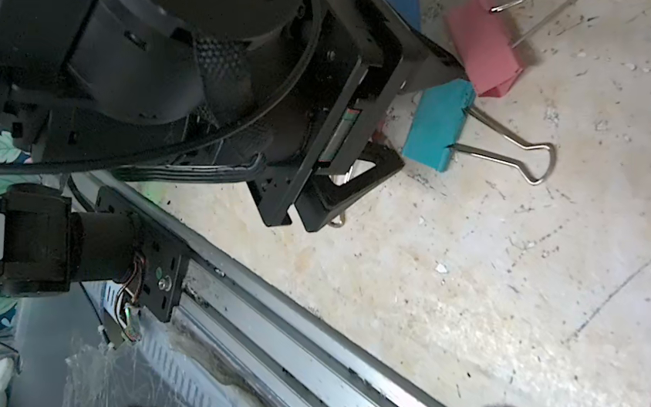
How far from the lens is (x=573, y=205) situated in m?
0.252

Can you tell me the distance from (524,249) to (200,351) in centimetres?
28.1

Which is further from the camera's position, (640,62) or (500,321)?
(500,321)

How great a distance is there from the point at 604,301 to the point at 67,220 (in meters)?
0.435

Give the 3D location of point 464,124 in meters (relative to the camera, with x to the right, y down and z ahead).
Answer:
(0.077, -0.042, 0.286)

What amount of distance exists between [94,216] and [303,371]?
271mm

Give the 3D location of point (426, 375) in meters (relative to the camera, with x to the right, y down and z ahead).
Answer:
(0.057, 0.088, 0.305)

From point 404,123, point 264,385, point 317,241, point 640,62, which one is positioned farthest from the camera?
point 264,385

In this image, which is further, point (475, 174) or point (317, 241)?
point (317, 241)

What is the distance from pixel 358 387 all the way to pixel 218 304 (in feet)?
0.503

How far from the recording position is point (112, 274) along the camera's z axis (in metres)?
0.513

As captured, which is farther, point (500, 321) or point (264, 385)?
point (264, 385)

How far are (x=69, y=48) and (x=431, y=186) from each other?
213 mm

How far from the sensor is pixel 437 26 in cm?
30.4

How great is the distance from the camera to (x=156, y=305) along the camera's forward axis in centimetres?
49.2

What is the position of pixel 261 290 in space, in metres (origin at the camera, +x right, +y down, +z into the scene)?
(-0.049, 0.059, 0.406)

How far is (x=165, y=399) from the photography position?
0.484m

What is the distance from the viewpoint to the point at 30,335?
734 mm

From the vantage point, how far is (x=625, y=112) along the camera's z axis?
0.237 meters

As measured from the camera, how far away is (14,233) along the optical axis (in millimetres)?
426

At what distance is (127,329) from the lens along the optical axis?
0.516m

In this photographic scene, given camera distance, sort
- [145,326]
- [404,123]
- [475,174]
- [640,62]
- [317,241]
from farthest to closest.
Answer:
[145,326] → [317,241] → [404,123] → [475,174] → [640,62]

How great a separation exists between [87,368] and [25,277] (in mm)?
199
